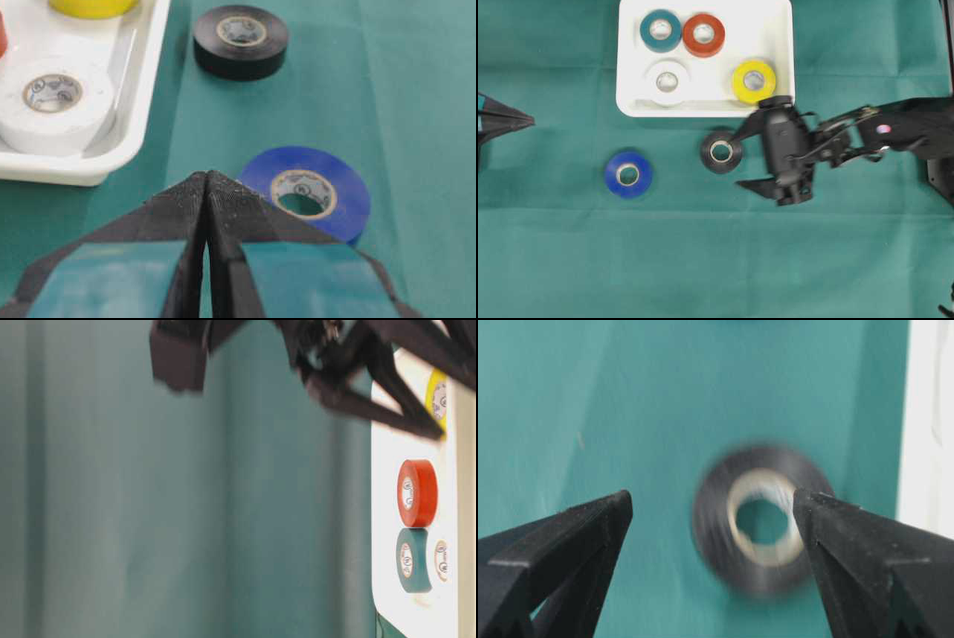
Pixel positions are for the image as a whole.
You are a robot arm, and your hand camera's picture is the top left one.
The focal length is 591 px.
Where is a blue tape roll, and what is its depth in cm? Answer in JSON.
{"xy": [258, 175], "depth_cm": 30.1}
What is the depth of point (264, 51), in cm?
37.1
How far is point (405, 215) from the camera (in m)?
0.300
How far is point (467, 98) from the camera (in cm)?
37.1
